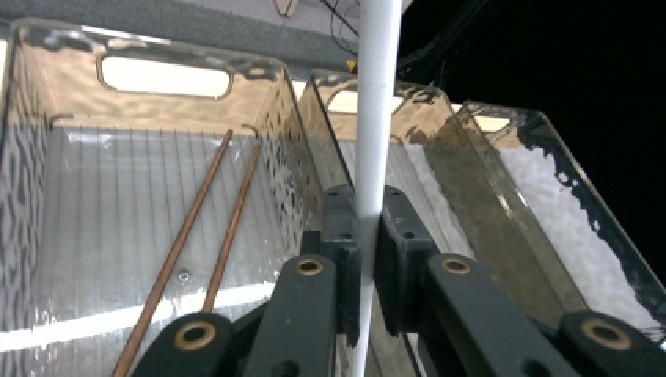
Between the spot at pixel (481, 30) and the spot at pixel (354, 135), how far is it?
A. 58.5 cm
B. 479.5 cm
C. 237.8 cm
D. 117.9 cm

D

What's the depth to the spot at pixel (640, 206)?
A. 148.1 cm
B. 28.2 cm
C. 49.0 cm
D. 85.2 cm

D

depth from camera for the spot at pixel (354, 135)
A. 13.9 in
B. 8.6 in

A

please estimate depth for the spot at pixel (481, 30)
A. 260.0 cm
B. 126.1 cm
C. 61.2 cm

B

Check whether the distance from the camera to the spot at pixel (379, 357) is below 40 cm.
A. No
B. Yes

B

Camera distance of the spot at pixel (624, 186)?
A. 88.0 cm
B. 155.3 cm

A

